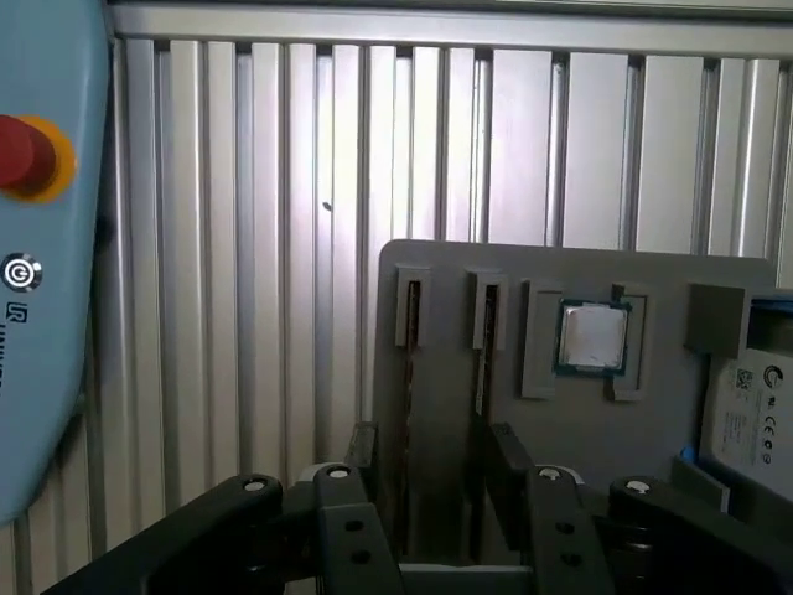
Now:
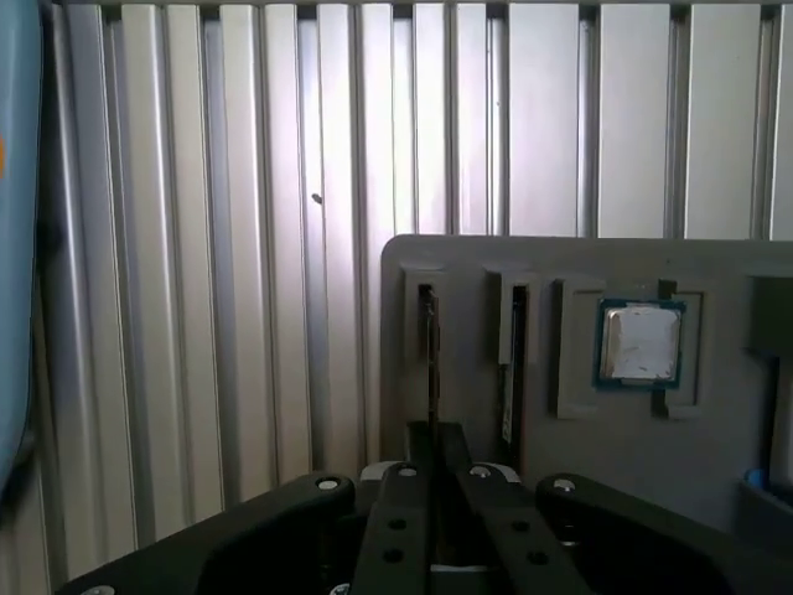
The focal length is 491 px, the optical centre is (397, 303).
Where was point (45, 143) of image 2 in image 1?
[102, 153]
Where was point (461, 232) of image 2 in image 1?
[447, 238]
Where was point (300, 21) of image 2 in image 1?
[318, 58]
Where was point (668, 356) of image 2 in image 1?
[615, 348]
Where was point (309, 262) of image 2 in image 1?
[318, 260]
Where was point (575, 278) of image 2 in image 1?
[540, 280]
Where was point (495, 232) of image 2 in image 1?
[475, 240]
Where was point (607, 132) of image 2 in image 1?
[573, 158]
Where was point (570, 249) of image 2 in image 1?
[536, 256]
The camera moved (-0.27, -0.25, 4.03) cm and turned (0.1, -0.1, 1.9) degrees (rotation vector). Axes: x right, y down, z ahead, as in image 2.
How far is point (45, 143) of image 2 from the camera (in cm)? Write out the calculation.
Same point in image 1: (102, 153)
Lens distortion: small
With the camera's turn undone = (102, 153) rotated by (-0.1, 0.1, -1.9) degrees = (99, 164)
Parallax in x = 99 − 45 = 54 px
Pixels from centre = 99 − 397 = -298 px
Depth = (focal length × move right − pixels from centre × move ahead) ÷ parallax = (491 × (-0.27) − (-298) × 4.03) ÷ 54 = (-132.57 − (-1200.94)) ÷ 54 = 1068.37 ÷ 54 = 19.8 cm
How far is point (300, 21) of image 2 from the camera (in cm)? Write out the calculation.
Same point in image 1: (318, 58)
Lens distortion: small
With the camera's turn undone = (318, 58) rotated by (-0.1, 0.1, -1.9) degrees = (311, 62)
Parallax in y = 62 − 21 = 41 px
Pixels from centre = 62 − 303 = -241 px
Depth = (focal length × move down − pixels from centre × move ahead) ÷ parallax = (491 × (-0.25) − (-241) × 4.03) ÷ 41 = (-122.75 − (-971.23)) ÷ 41 = 848.48 ÷ 41 = 20.7 cm
